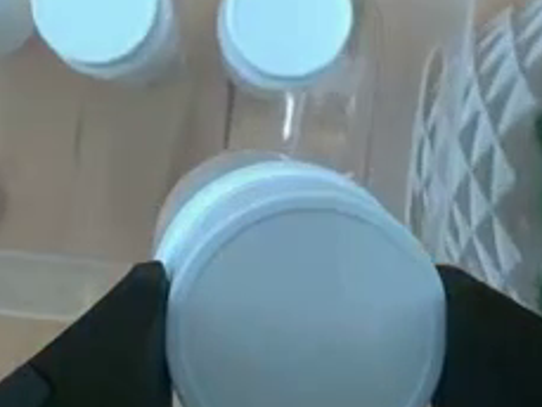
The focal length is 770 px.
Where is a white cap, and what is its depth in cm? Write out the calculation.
Position in the image: (287, 3)
Edges: (218, 20), (351, 20)
Size in pixels = 351 - 218 = 133 px
Physical size ~ 3.8 cm
Distance = focal length * physical size / size in pixels = 770 * 3.8 / 133 = 22.0 cm
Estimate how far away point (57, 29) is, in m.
0.22
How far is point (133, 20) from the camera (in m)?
0.22
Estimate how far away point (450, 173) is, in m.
0.23
